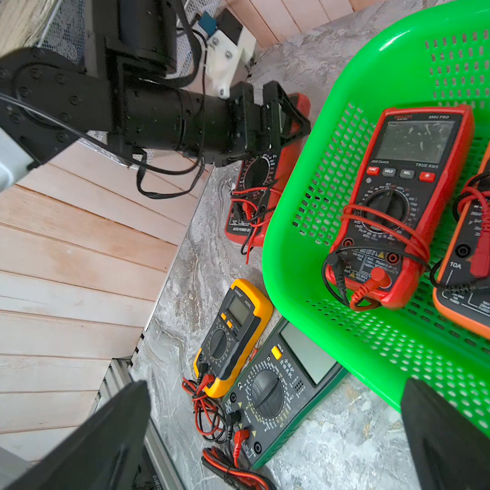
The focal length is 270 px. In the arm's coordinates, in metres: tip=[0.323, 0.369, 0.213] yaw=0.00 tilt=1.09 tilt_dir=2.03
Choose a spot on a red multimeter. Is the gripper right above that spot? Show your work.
Red multimeter: at (420, 143)
Where the gripper would land: (386, 394)
Error right in the image ≈ 0.046 m
Error up in the image ≈ 0.182 m
Image right, in the arm's axes = (cos(yaw), sin(yaw)) = (cos(0.00), sin(0.00)) = (1.000, 0.000)
Image up, in the arm's axes = (-sin(yaw), cos(yaw)) = (0.000, 1.000)
Move = error right × image right + error up × image up = 0.046 × (1.000, 0.000) + 0.182 × (0.000, 1.000) = (0.046, 0.182) m
New position = tip + move = (0.323, 0.369) + (0.046, 0.182) = (0.369, 0.551) m
Length of the move = √(0.046² + 0.182²) = 0.188 m
Lined up (within 0.02 m)? 0.188 ≥ 0.02, so no
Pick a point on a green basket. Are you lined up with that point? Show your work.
Green basket: at (469, 52)
Where the gripper would land: (386, 394)
Error right in the image ≈ 0.098 m
Error up in the image ≈ 0.232 m
Image right, in the arm's axes = (cos(yaw), sin(yaw)) = (cos(0.00), sin(0.00)) = (1.000, 0.000)
Image up, in the arm's axes = (-sin(yaw), cos(yaw)) = (0.000, 1.000)
Move = error right × image right + error up × image up = 0.098 × (1.000, 0.000) + 0.232 × (0.000, 1.000) = (0.098, 0.232) m
New position = tip + move = (0.323, 0.369) + (0.098, 0.232) = (0.421, 0.601) m
Length of the move = √(0.098² + 0.232²) = 0.252 m
Lined up (within 0.02 m)? 0.252 ≥ 0.02, so no
